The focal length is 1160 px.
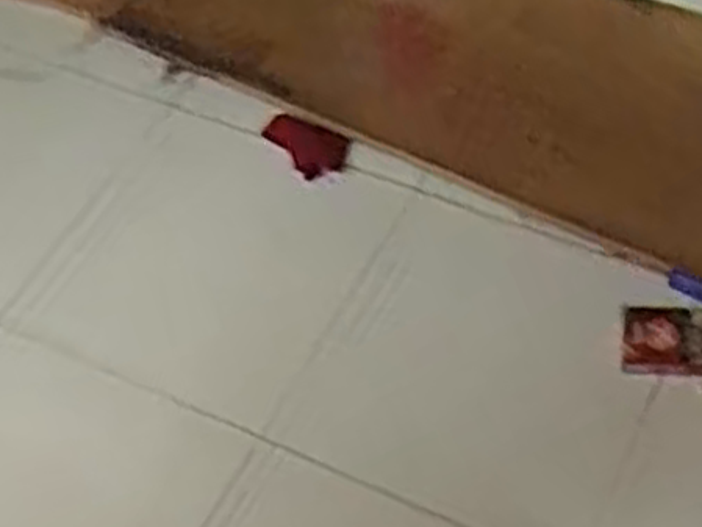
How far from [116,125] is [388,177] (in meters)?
0.331

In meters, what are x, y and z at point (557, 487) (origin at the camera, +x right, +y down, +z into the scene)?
(0.189, 0.206, 1.046)

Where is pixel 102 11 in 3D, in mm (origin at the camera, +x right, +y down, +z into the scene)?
(-286, -292, 1397)

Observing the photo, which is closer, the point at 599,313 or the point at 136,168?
the point at 599,313

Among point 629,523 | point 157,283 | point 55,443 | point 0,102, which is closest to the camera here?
point 629,523

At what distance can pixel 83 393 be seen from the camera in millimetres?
1123

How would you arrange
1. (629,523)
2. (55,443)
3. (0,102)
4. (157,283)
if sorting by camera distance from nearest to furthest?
(629,523)
(55,443)
(157,283)
(0,102)

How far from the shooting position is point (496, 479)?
1078 mm

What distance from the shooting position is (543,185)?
50.19 inches

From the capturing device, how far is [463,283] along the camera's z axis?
112.0 centimetres

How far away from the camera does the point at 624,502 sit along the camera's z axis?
3.329 feet

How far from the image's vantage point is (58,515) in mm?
1076

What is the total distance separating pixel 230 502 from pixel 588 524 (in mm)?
318

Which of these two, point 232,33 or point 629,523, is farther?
point 232,33

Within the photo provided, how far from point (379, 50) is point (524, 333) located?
0.392 meters

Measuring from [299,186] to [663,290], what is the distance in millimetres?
387

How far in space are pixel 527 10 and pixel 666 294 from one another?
1.277ft

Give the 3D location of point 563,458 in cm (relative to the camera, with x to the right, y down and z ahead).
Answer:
(19.7, 18.1, 105.4)

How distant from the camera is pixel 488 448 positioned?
1.098 metres

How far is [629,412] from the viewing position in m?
1.042

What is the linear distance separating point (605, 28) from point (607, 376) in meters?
0.418

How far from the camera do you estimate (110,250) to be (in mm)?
1257
